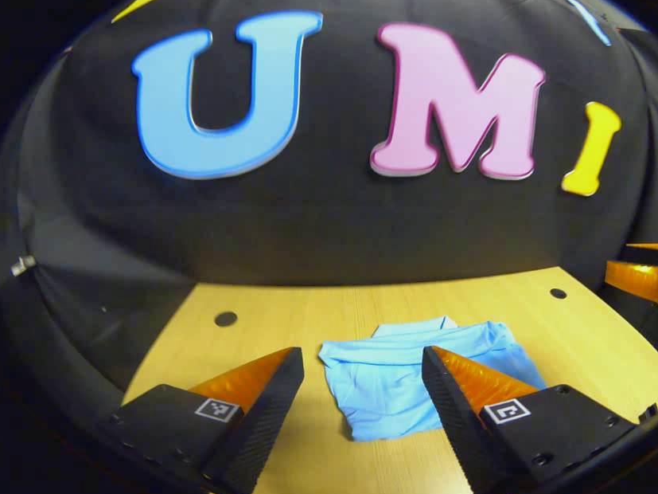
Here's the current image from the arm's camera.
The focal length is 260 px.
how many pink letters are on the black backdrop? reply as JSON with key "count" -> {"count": 1}
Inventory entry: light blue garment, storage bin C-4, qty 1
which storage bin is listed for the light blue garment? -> The light blue garment is listed under storage bin C-4.
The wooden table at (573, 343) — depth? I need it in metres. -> 0.311 meters.
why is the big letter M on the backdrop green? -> It's pink, not green.
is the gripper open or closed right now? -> It's open.
